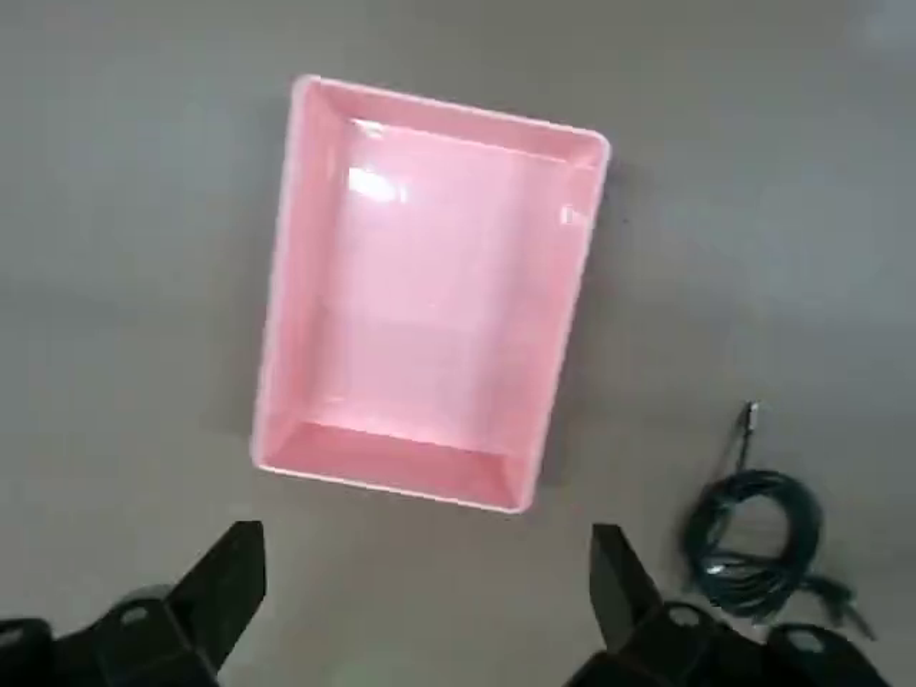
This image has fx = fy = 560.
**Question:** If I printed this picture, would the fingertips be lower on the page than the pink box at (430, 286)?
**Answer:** Yes.

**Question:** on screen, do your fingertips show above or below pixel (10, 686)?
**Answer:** Above.

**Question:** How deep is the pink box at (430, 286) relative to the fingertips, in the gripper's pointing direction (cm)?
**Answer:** 38.6 cm.

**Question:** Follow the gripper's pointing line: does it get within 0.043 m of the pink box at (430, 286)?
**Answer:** No.

